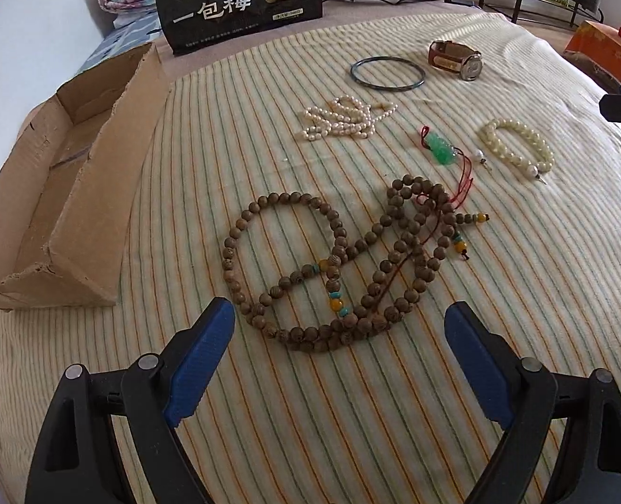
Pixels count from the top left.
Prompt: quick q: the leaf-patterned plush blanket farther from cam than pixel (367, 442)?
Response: I can't tell, because I don't see any leaf-patterned plush blanket.

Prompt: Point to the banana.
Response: I can't find the banana in this picture.

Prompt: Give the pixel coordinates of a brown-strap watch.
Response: (456, 58)

